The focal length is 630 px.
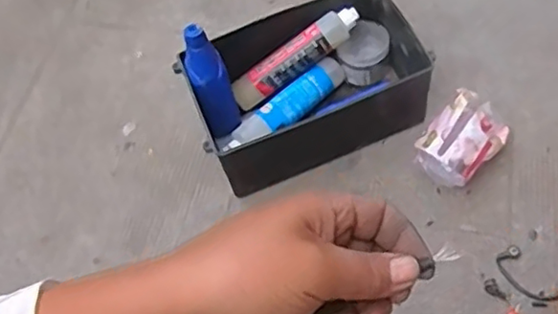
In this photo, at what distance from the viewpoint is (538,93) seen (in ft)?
3.204

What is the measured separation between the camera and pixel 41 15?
3.892ft

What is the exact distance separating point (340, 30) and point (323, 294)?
2.393 feet

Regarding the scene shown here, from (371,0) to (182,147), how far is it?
37.7 cm

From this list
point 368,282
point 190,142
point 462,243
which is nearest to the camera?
point 368,282

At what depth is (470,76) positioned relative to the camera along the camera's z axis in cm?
99.7

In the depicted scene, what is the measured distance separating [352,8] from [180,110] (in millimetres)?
317

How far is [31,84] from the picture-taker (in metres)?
1.100

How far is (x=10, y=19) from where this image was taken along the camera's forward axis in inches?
46.85

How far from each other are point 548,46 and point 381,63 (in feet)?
0.931

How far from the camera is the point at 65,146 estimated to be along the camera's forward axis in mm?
1035

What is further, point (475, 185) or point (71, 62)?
point (71, 62)

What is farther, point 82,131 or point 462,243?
point 82,131

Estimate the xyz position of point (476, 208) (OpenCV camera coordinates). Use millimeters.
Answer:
(282, 73, 880)

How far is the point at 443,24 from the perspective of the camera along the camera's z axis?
107.8 cm

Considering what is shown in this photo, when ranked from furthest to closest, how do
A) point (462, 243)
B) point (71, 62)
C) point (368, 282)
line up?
point (71, 62) → point (462, 243) → point (368, 282)

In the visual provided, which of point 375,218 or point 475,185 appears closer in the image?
point 375,218

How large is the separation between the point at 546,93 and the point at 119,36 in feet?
2.425

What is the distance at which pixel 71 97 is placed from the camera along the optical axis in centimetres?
108.9

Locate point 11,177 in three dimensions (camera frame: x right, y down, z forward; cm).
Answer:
(-40.7, 3.1, 99.6)

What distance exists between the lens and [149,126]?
1024 mm

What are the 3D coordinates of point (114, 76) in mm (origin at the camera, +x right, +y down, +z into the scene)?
(-281, -140, 1100)

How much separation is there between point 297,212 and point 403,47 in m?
0.704
